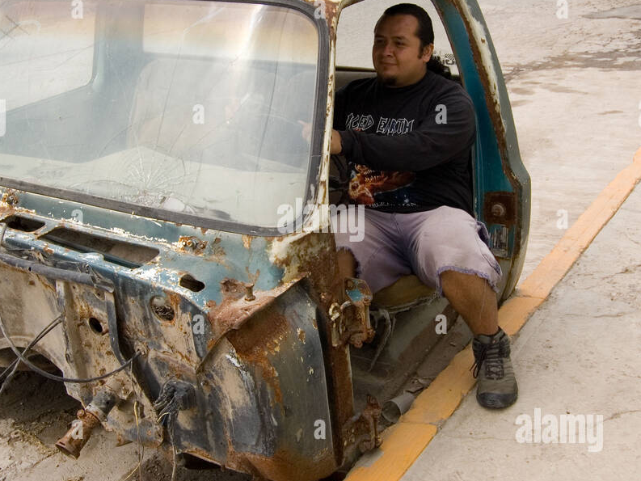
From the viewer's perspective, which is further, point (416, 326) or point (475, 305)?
point (416, 326)

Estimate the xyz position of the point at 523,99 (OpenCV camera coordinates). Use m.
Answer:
(2.04, -1.41, 8.60)

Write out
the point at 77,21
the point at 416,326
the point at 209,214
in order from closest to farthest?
the point at 209,214
the point at 77,21
the point at 416,326

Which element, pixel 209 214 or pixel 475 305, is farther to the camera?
pixel 475 305

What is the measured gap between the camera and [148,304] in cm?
245

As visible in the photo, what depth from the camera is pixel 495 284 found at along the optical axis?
3.30m

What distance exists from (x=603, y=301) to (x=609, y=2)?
1238 cm

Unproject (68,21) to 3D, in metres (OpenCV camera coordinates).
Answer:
(-0.95, -0.83, 3.24)

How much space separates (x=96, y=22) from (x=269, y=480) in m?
1.77

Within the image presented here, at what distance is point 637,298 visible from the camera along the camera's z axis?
166 inches

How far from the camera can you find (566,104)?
8332 millimetres

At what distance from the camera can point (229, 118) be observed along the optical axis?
279 cm

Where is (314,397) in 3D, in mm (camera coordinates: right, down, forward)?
(-19, 468, 2538)

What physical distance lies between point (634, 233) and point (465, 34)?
6.74ft

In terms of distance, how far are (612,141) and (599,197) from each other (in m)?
1.56

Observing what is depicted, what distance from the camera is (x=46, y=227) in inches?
109

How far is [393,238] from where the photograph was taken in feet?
11.4

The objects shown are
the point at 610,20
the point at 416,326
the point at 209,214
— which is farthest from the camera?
the point at 610,20

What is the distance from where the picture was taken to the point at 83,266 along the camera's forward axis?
2.53 meters

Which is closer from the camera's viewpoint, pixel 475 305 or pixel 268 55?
pixel 268 55

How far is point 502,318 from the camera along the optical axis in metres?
4.07

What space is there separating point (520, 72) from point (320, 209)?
26.1ft

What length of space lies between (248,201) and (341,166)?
0.51 metres
